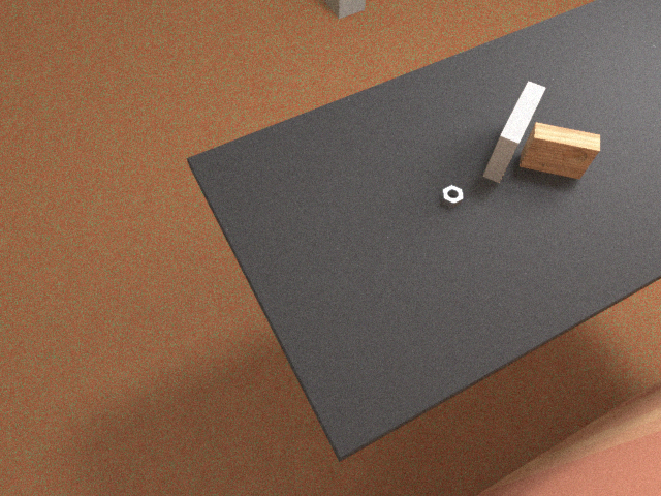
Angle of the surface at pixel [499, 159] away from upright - 0 deg
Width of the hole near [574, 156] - 1.6 inches
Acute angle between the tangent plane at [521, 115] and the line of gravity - 90 deg
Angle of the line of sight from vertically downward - 29 deg
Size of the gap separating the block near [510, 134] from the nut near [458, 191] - 2.5 inches
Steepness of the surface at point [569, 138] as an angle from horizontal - 1 deg
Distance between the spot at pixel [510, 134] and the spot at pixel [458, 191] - 5.1 inches
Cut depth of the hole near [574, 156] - 0.6 inches
